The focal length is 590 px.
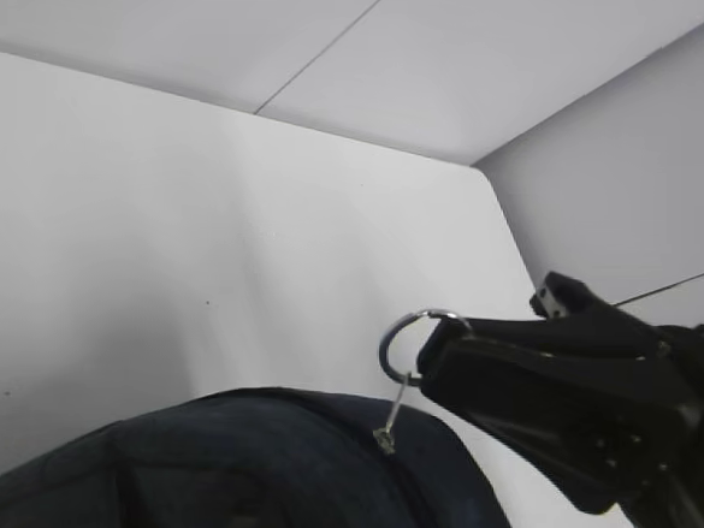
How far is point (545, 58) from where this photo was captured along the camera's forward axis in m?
0.615

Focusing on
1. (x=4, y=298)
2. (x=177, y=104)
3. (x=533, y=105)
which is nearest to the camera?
(x=4, y=298)

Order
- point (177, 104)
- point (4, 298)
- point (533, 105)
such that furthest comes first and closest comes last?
point (533, 105) > point (177, 104) > point (4, 298)

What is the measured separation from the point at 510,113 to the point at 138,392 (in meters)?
0.546

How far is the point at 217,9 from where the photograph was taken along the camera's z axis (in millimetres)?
419

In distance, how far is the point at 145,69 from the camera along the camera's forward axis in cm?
45.8

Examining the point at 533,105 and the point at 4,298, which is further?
the point at 533,105

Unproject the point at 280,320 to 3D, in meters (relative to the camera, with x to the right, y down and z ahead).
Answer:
(-0.060, 0.047, 0.498)

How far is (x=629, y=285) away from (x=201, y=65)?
0.548 meters

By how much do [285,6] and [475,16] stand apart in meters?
0.176

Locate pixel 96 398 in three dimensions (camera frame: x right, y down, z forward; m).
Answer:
(-0.157, 0.083, 0.371)

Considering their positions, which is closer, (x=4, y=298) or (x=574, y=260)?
(x=4, y=298)

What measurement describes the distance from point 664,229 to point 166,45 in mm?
575

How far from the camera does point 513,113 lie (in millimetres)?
729

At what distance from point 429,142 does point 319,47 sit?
0.272 metres

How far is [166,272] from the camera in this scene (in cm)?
44.2

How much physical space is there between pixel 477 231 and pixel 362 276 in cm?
27.3

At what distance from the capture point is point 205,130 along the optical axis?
52.8cm

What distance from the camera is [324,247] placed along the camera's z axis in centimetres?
57.0

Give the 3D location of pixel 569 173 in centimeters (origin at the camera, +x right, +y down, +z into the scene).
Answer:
(29.0, -12.0, 78.9)

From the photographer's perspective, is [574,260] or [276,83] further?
[574,260]

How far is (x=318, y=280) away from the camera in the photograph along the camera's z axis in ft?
1.794

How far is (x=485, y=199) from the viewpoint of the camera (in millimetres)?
868
